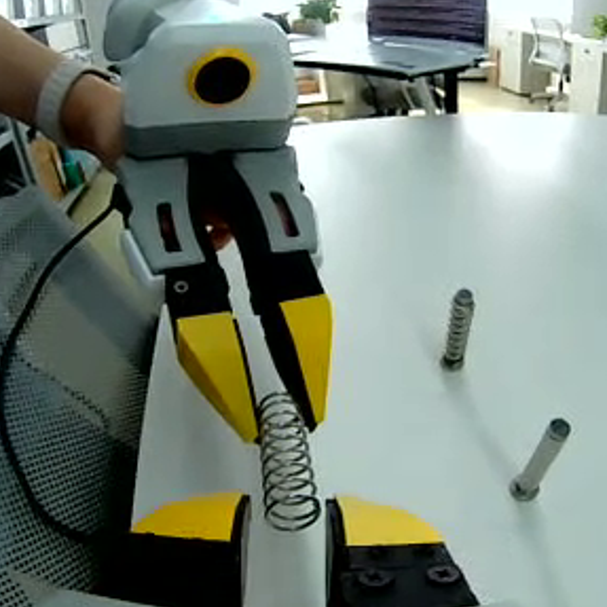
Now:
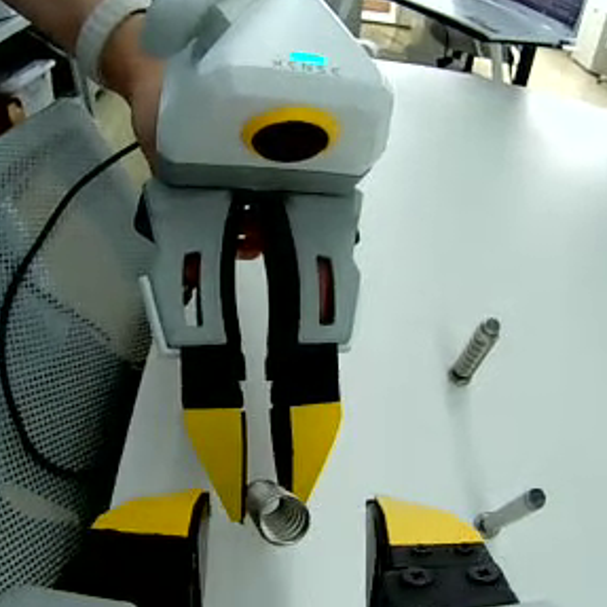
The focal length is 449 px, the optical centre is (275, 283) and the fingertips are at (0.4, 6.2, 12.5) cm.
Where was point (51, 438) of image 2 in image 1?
[59, 502]
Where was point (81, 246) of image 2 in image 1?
[63, 320]
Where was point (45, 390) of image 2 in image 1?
[47, 455]
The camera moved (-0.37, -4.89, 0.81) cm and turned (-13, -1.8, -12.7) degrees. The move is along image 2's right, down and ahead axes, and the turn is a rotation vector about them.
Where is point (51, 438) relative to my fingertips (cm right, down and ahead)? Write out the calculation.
In image 1: (59, 502)
Lens distortion: large, but it mostly cancels out here
Corrected for the turn = (59, 502) rotated by (13, 1.8, 12.7) degrees = (61, 340)
Disparity in y = 340 - 438 = -98 px
Pixels from centre = 340 - 283 = 57 px
Depth = (focal length × move down - pixels from centre × move ahead) / disparity = (449 × (-4.89) - 57 × 0.81) / (-98) = (-2195.61 - 46.17) / (-98) = -2241.78 / (-98) = 22.9 cm
Right of the camera ≈ -13.1 cm
Down from the camera ≈ 9.1 cm
From the fingertips = (right, down, depth) - fingertips = (-13.1, 9.1, 22.9) - (0.4, 6.2, 12.5) = (-13.5, 2.9, 10.4) cm
Would closing now pinch that exact spot? no
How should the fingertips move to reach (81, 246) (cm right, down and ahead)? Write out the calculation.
In image 1: (63, 320)
Lens distortion: large, but it mostly cancels out here
Corrected for the turn = (63, 320) rotated by (13, 1.8, 12.7) degrees = (85, 172)
Disparity in y = 172 - 246 = -74 px
Pixels from centre = 172 - 283 = -111 px
Depth = (focal length × move down - pixels from centre × move ahead) / disparity = (449 × (-4.89) - (-111) × 0.81) / (-74) = (-2195.61 - (-89.91)) / (-74) = -2105.7 / (-74) = 28.5 cm
Right of the camera ≈ -13.2 cm
Down from the camera ≈ -2.5 cm
From the fingertips = (right, down, depth) - fingertips = (-13.2, -2.5, 28.5) - (0.4, 6.2, 12.5) = (-13.6, -8.7, 16.0) cm
Would closing now pinch that exact spot? no
